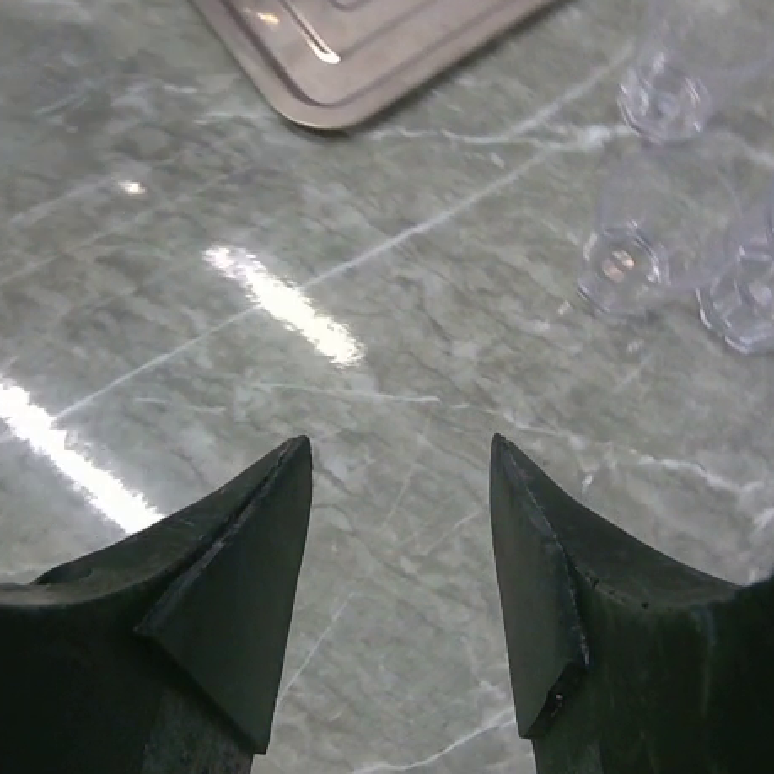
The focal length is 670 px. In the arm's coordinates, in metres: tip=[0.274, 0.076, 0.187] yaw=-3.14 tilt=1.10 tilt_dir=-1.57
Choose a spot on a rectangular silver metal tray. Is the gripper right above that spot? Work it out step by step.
Rectangular silver metal tray: pixel (334, 46)
Spot straight below the gripper: (408, 490)
Offset right in the image ≈ -0.045 m
Offset up in the image ≈ 0.243 m
Image right, in the arm's axes = (cos(yaw), sin(yaw)) = (cos(-3.14), sin(-3.14)) = (-1.000, -0.002)
Image up, in the arm's axes = (-sin(yaw), cos(yaw)) = (0.002, -1.000)
Move = offset right · image right + offset up · image up = -0.045 · (-1.000, -0.002) + 0.243 · (0.002, -1.000) = (0.045, -0.243) m
New position = tip + move = (0.274, 0.076) + (0.045, -0.243) = (0.319, -0.167) m
Length of the move = √(0.045² + (-0.243)²) = 0.247 m
Lined up (within 0.02 m)? 0.247 ≥ 0.02, so no
